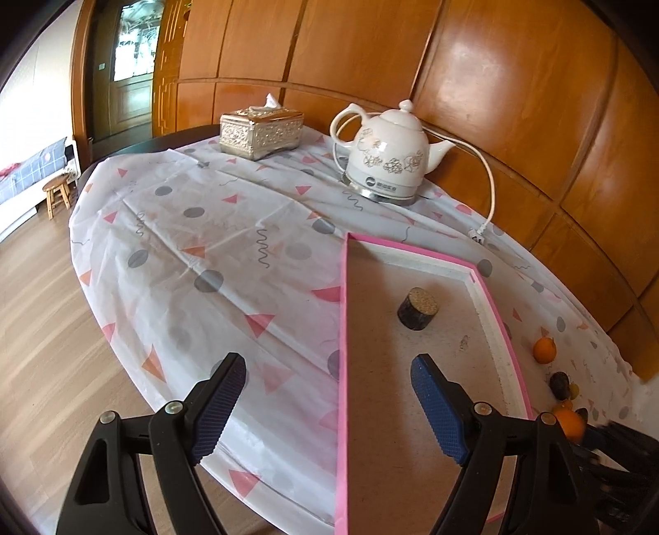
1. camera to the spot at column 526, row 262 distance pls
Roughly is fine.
Roughly 42 centimetres.
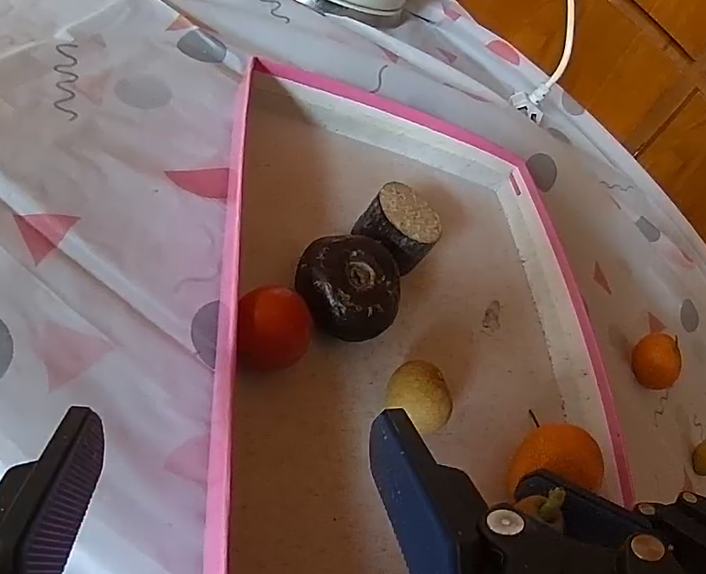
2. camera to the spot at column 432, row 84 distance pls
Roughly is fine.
Roughly 35 centimetres.
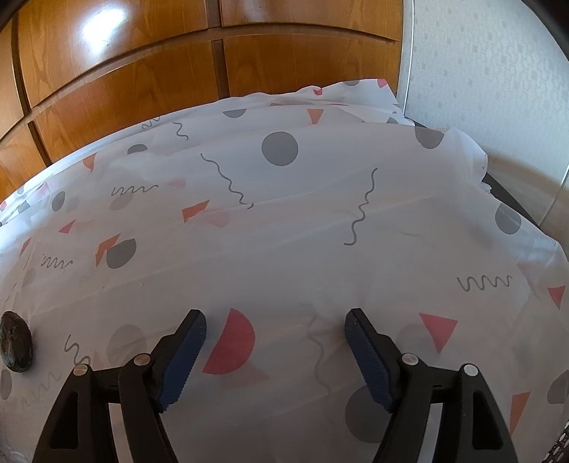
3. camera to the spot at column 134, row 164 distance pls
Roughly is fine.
Roughly 23 centimetres.
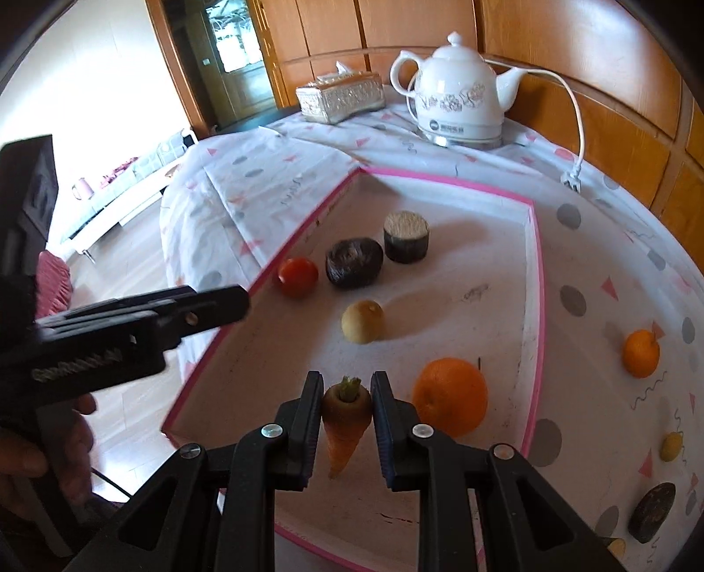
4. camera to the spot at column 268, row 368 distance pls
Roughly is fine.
Roughly 17 centimetres.
